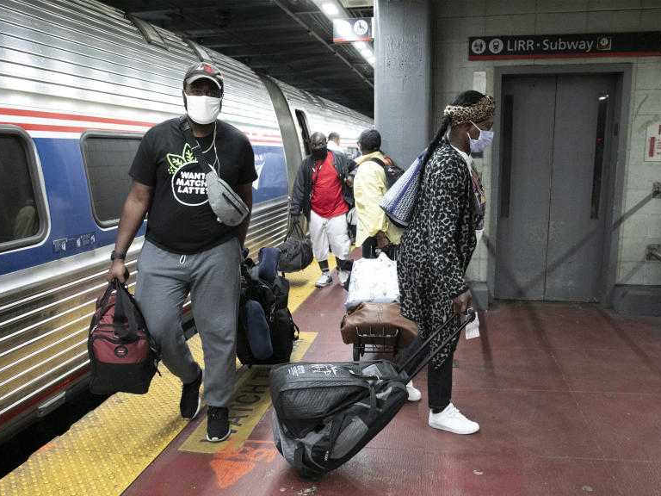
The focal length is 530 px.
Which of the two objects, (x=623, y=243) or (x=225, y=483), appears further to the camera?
(x=623, y=243)

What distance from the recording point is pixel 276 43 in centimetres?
1220

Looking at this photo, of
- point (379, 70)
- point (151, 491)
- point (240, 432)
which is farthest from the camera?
point (379, 70)

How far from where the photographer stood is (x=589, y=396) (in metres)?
3.59

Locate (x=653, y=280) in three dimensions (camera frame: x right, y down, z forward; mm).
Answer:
(3170, 317, 5300)

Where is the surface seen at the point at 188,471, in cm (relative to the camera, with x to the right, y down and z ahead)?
(-74, 116, 277)

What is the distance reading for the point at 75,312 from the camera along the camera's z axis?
350 cm

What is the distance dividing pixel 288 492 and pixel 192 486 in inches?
19.1

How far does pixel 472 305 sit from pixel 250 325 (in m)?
2.81

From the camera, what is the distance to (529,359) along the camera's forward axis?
13.8 ft

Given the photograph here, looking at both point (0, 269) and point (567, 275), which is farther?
point (567, 275)

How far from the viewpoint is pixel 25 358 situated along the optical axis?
305cm

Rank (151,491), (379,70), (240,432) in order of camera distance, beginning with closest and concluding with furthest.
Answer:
(151,491) → (240,432) → (379,70)

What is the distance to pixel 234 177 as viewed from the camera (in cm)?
298

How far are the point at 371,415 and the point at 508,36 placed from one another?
4.03 metres

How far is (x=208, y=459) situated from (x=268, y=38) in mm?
10522

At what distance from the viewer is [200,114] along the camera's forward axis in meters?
2.80

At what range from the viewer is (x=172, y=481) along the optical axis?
2687 mm

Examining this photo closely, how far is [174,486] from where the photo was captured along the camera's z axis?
2654 mm

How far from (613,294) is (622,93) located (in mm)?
1935

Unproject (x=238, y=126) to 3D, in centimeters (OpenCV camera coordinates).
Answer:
(-109, -145, 633)

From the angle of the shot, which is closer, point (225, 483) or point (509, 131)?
point (225, 483)

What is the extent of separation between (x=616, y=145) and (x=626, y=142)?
0.08m
